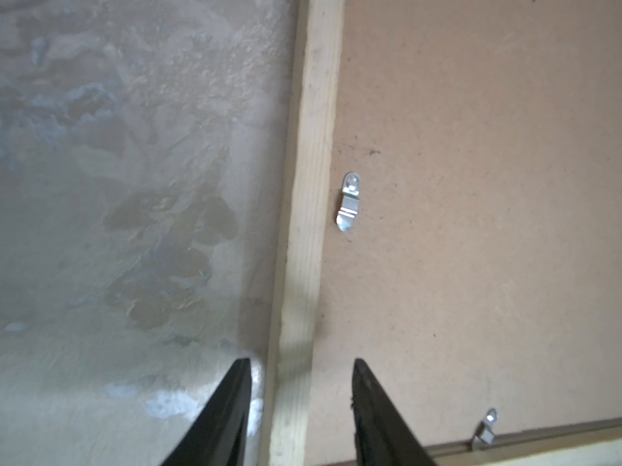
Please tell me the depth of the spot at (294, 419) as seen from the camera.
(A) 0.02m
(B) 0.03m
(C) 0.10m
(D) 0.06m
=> C
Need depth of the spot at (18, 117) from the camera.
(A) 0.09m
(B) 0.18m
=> A
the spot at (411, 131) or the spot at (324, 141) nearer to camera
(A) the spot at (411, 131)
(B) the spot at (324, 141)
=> B
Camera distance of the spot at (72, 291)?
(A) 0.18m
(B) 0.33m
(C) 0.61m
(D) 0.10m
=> D
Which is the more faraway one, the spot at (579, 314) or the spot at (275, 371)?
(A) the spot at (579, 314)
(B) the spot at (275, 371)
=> A
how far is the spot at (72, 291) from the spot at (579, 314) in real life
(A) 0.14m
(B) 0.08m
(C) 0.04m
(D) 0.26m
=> D
